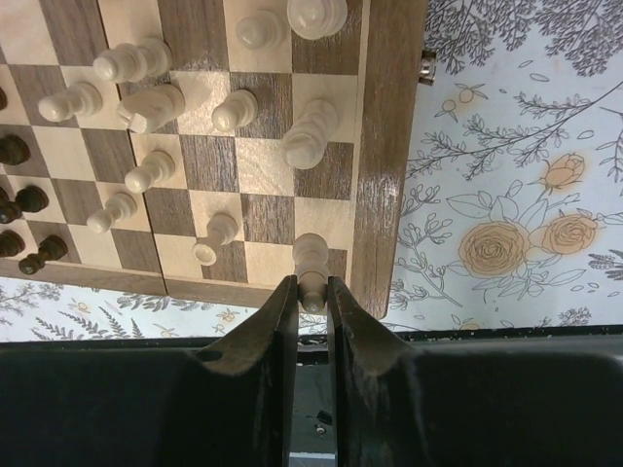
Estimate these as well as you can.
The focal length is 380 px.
the point at 210,331 distance to camera = 0.30m
the point at 571,298 depth beyond the point at 243,340 = 0.15m
camera range to the point at 457,40 = 0.18m
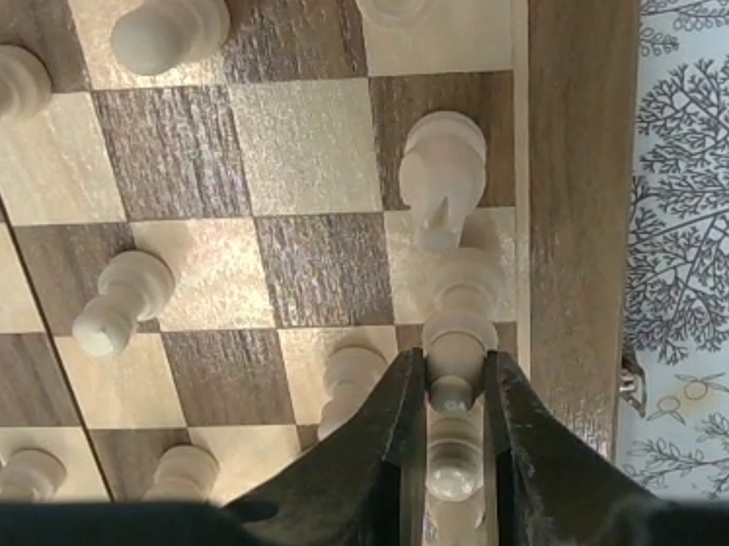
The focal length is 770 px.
the point at 728,123 distance to camera = 0.18m
the point at 80,180 depth beyond the point at 492,406 = 0.07m
camera range to the point at 704,365 = 0.21m
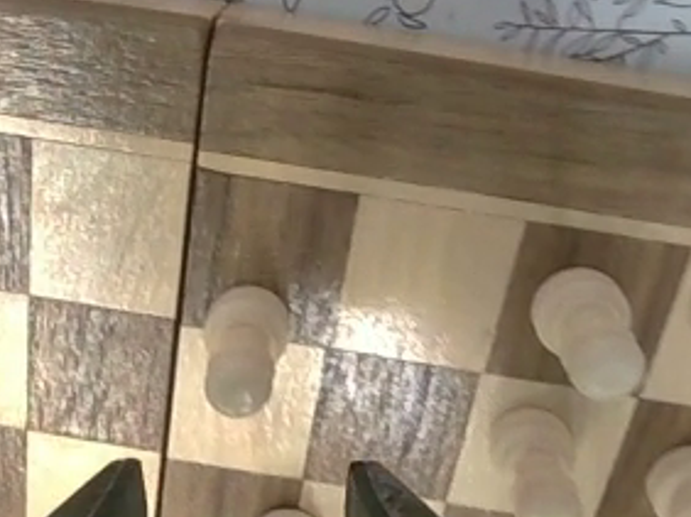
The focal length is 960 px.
the point at 604,439 distance to camera = 0.19m
camera range to the point at 567,18 = 0.19m
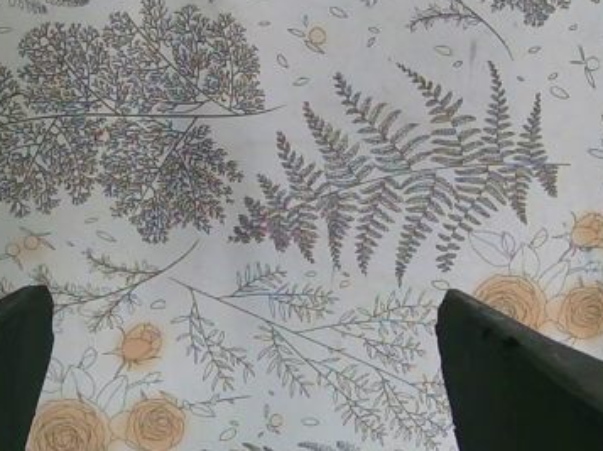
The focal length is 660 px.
the point at 543,338 distance to camera = 0.11m
camera range to the point at 308,124 = 0.30m
